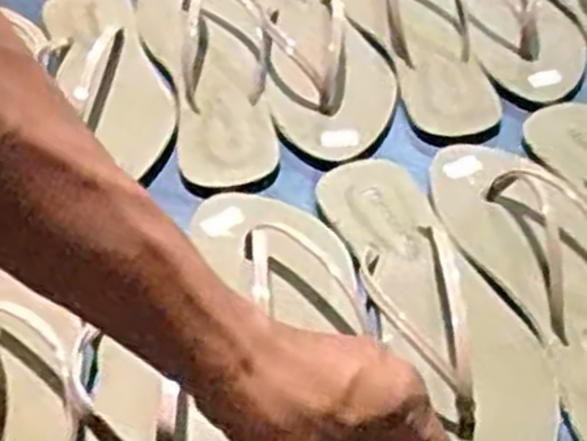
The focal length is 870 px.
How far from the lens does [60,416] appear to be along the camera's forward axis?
18.76 inches

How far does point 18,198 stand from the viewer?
325 mm

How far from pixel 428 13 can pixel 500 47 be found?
0.231ft

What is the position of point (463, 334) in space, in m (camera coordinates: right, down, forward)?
(0.098, 0.066, 0.498)

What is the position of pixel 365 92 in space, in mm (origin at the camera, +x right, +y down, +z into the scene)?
(53, -93, 631)

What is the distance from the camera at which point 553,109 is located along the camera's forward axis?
2.004ft

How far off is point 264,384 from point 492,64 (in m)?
0.385

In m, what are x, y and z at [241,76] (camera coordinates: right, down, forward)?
(-0.038, -0.107, 0.654)

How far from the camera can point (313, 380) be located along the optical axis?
1.206 ft

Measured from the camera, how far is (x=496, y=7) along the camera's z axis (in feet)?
2.200

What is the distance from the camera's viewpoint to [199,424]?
0.452 metres

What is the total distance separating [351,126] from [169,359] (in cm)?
29.7

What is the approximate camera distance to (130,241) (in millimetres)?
337

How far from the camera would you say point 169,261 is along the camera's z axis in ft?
1.122

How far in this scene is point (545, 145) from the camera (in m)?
0.588

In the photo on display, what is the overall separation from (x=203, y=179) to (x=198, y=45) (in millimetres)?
140

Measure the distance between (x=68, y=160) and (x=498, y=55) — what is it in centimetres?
42.3
